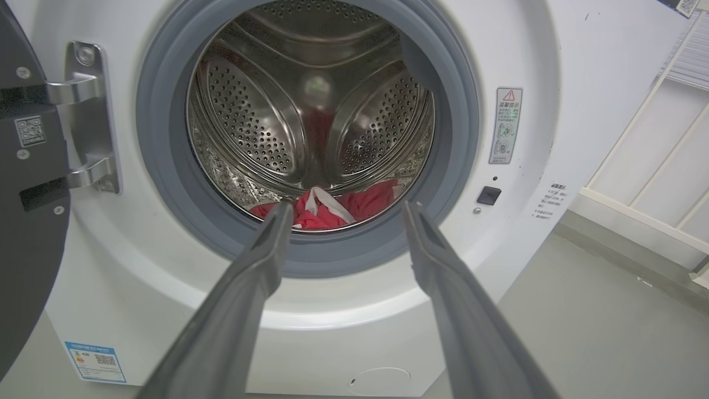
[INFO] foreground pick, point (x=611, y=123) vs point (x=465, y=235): point (x=611, y=123)
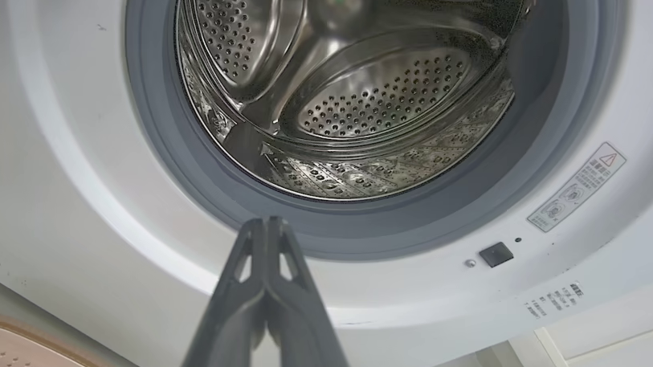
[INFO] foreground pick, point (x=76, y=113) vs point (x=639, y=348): point (x=76, y=113)
